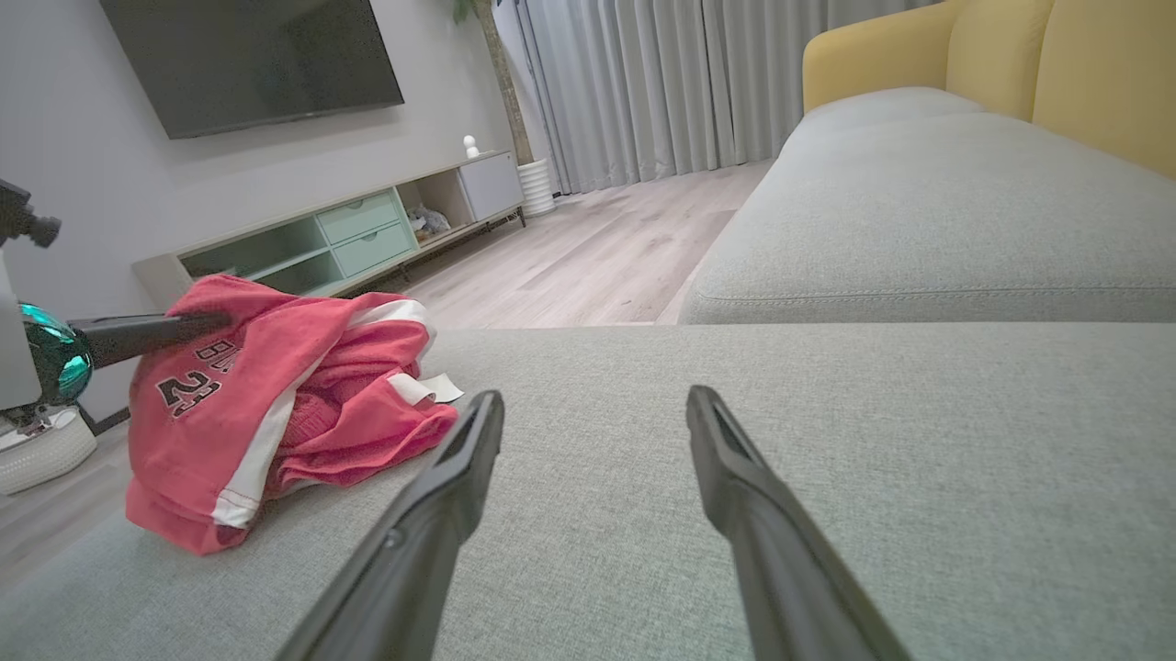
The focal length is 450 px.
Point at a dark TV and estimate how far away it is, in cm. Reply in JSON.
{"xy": [246, 62], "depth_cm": 185.7}
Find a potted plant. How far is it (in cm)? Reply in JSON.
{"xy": [533, 168], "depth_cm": 321.4}
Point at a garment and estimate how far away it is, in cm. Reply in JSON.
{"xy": [271, 411], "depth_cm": 26.6}
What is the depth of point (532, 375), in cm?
35.5
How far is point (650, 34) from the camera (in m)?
3.13
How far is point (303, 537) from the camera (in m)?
0.25
